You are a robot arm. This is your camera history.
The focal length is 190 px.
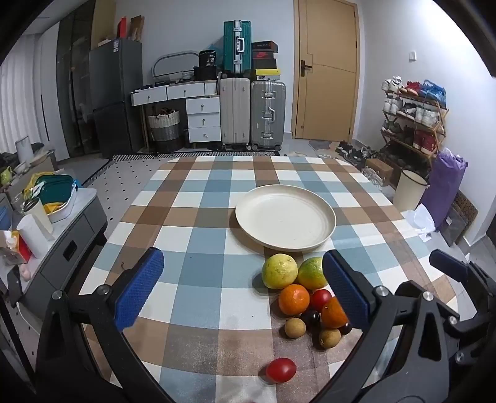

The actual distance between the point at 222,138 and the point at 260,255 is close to seven feet.
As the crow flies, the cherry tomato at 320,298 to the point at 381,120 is ten feet.
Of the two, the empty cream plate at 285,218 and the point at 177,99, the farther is the point at 177,99.
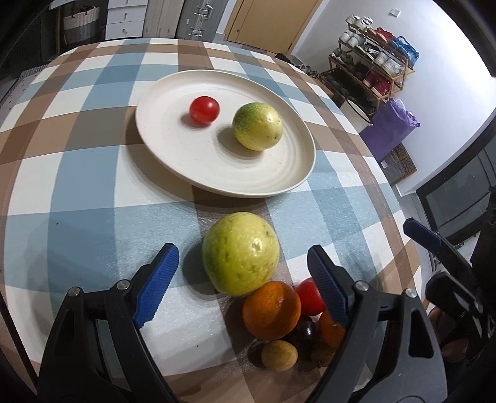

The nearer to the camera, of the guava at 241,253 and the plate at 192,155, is the guava.
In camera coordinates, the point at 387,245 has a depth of one foot.
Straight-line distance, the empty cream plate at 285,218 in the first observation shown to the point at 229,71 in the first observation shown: eight feet.
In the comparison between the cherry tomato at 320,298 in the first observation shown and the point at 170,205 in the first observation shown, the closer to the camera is the cherry tomato at 320,298 in the first observation shown.
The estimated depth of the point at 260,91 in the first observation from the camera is seven feet.
